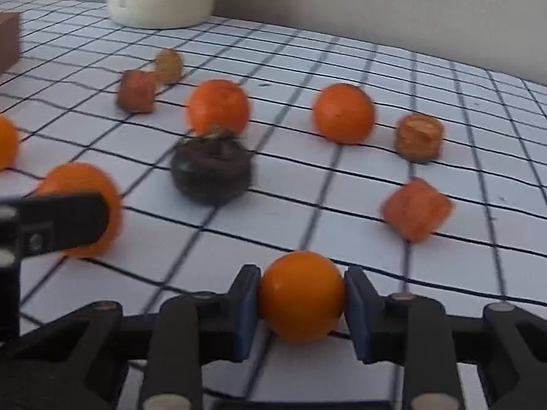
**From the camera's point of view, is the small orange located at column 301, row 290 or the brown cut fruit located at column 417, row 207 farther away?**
The brown cut fruit.

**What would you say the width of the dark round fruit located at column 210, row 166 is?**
42mm.

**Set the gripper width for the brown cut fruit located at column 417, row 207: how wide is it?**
27mm.

